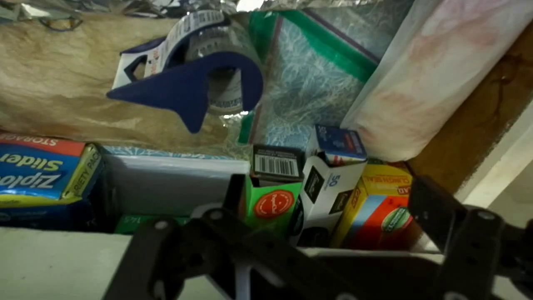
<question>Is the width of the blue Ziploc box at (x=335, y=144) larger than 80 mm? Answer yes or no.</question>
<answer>No</answer>
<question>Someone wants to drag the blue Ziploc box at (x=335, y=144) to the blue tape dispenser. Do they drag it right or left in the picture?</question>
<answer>Left</answer>
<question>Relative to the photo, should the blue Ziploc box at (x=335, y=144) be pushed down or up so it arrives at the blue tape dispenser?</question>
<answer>Up</answer>
